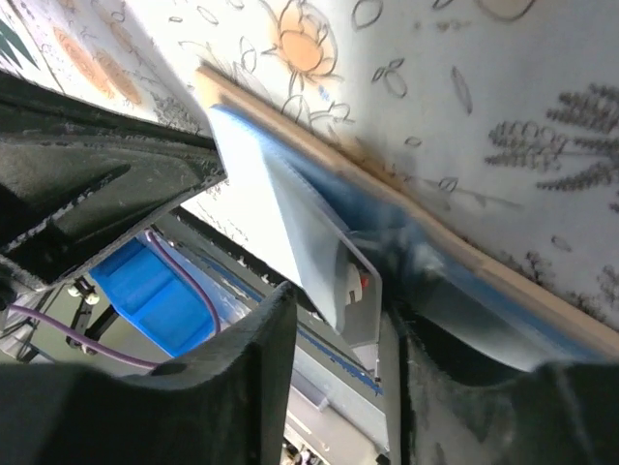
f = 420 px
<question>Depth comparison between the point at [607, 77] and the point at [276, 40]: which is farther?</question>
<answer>the point at [276, 40]</answer>
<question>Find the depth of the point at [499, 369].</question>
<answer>7.1 centimeters</answer>
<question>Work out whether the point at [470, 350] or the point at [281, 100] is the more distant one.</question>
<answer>the point at [281, 100]</answer>
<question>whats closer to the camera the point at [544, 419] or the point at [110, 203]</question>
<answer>the point at [544, 419]</answer>
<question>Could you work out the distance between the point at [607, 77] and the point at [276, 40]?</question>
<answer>6.9 centimeters</answer>
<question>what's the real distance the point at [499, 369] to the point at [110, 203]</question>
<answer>14.5 centimeters</answer>
